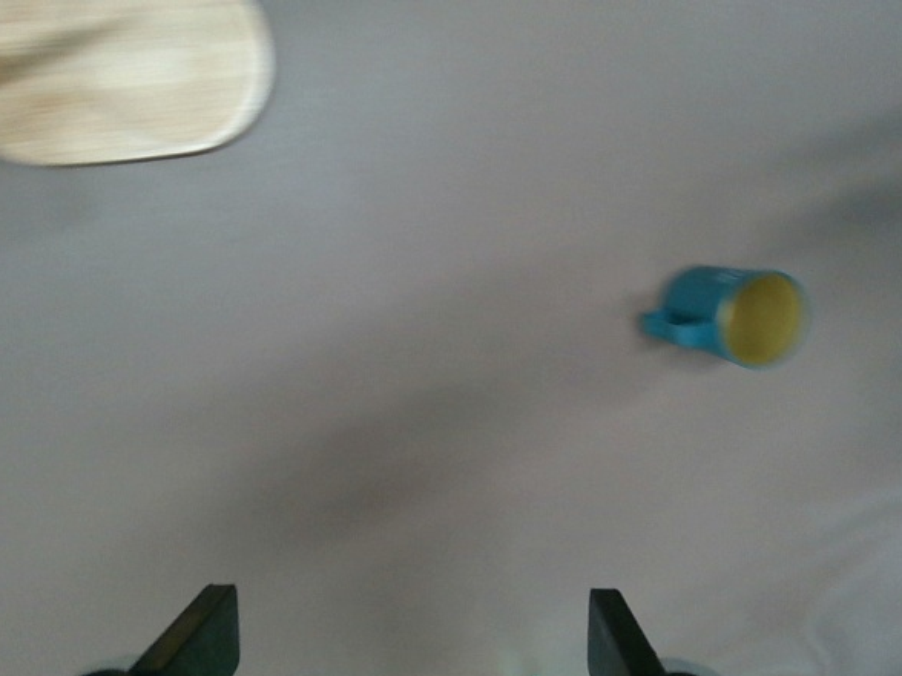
1. How far apart are the fingertips and the cup at (723, 315) (centimetres)? Return JSON.
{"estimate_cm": 38}
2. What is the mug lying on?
A pale grey surface
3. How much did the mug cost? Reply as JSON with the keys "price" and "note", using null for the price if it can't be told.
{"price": null, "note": "The photo doesn't show what the mug cost."}
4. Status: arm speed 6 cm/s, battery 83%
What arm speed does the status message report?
6 cm/s
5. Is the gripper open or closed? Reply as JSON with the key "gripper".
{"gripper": "open"}
